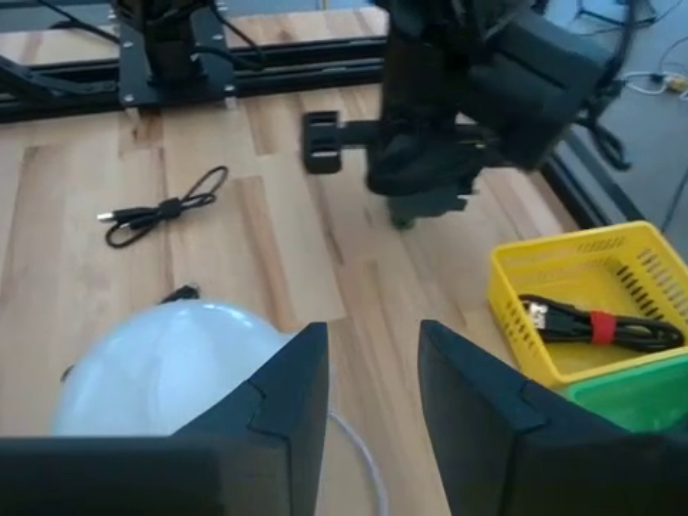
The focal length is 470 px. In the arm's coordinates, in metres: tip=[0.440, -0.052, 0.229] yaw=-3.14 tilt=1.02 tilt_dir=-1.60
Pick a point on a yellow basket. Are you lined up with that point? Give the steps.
Yellow basket: pixel (612, 270)
Going straight down, the gripper lands at: (329, 515)
Offset right in the picture ≈ 0.253 m
Offset up in the picture ≈ 0.197 m
Picture right, in the arm's axes = (cos(yaw), sin(yaw)) = (cos(-3.14), sin(-3.14)) = (-1.000, -0.002)
Picture up, in the arm's axes = (-sin(yaw), cos(yaw)) = (0.002, -1.000)
Move = offset right × picture right + offset up × picture up = 0.253 × (-1.000, -0.002) + 0.197 × (0.002, -1.000) = (-0.253, -0.198) m
New position = tip + move = (0.440, -0.052) + (-0.253, -0.198) = (0.187, -0.250) m
Length of the move = √((-0.253)² + (-0.198)²) = 0.321 m
Lined up (within 0.02 m)? 0.321 ≥ 0.02, so no
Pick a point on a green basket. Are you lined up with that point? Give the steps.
Green basket: pixel (647, 394)
Going straight down, the gripper lands at: (329, 515)
Offset right in the picture ≈ 0.233 m
Offset up in the picture ≈ 0.078 m
Picture right, in the arm's axes = (cos(yaw), sin(yaw)) = (cos(-3.14), sin(-3.14)) = (-1.000, -0.002)
Picture up, in the arm's axes = (-sin(yaw), cos(yaw)) = (0.002, -1.000)
Move = offset right × picture right + offset up × picture up = 0.233 × (-1.000, -0.002) + 0.078 × (0.002, -1.000) = (-0.233, -0.078) m
New position = tip + move = (0.440, -0.052) + (-0.233, -0.078) = (0.207, -0.130) m
Length of the move = √((-0.233)² + (-0.078)²) = 0.246 m
Lined up (within 0.02 m)? 0.246 ≥ 0.02, so no
